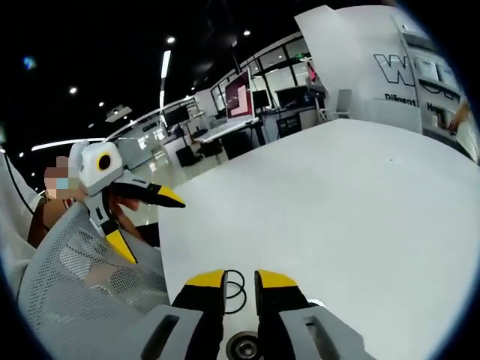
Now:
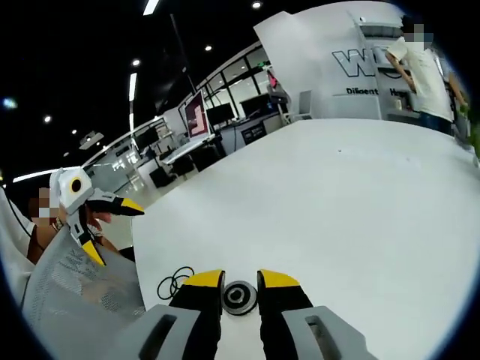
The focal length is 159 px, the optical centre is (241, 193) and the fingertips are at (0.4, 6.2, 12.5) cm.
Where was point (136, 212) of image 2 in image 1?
[176, 204]
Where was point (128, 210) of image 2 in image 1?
[165, 200]
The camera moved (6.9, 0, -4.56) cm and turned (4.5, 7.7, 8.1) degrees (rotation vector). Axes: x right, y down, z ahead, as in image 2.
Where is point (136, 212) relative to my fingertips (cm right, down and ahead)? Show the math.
Same point in image 1: (176, 204)
Lens distortion: too large to triangulate
Depth by eye ~ 23.3 cm
Right of the camera ~ -18.2 cm
Down from the camera ~ 3.3 cm
From the fingertips = (right, down, depth) - fingertips = (-18.2, 3.3, 23.3) - (0.4, 6.2, 12.5) = (-18.6, -2.9, 10.8) cm
Would closing now pinch that exact spot? no
